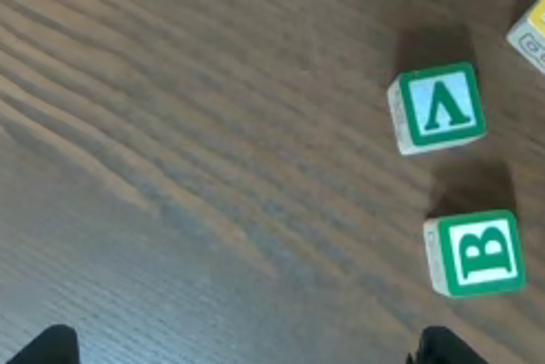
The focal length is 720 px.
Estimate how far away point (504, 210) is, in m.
0.277
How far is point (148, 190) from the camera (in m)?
0.316
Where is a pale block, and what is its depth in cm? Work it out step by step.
Location: (433, 95)
Opposite edges: (393, 117), (480, 99)
Size in pixels = sqrt((480 - 393)^2 + (117 - 99)^2) = 89 px
True size ≈ 3.4 cm
Distance = focal length * true size / size in pixels = 720 * 3.4 / 89 = 27.5 cm
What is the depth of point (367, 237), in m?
0.308
